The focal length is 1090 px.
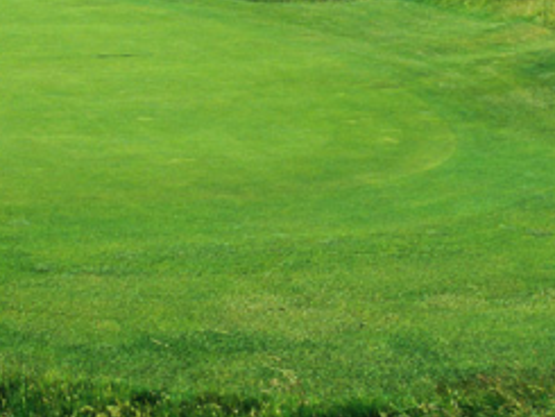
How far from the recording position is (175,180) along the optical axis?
9.37 m

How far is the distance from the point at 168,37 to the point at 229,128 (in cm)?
535

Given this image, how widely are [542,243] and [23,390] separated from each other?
4651 mm

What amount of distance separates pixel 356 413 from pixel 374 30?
45.1 ft

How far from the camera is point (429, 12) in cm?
2062

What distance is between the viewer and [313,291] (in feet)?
24.0

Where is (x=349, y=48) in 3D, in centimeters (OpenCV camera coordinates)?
(108, -240, 1650)

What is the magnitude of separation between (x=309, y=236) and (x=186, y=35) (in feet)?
28.7

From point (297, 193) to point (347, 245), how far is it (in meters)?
1.23

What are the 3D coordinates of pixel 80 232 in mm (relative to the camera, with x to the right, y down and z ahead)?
(-1462, 179, 8038)

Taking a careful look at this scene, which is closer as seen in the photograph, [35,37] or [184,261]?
[184,261]

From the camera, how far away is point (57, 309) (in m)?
6.75

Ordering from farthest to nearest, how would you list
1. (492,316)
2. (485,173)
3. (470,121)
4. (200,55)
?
(200,55) > (470,121) > (485,173) > (492,316)

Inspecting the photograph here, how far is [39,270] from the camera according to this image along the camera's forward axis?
7.31 metres

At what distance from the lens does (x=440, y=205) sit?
9.34m

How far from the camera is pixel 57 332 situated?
253 inches

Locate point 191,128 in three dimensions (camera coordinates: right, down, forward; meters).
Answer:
(-0.88, -0.82, 11.13)

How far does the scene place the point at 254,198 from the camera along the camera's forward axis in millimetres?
9112

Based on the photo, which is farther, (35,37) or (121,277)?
(35,37)

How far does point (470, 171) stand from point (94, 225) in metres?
3.92

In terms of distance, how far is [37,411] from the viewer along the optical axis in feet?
17.4

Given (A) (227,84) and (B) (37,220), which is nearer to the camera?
(B) (37,220)

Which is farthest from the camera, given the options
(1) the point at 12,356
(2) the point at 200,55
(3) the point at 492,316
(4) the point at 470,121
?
(2) the point at 200,55
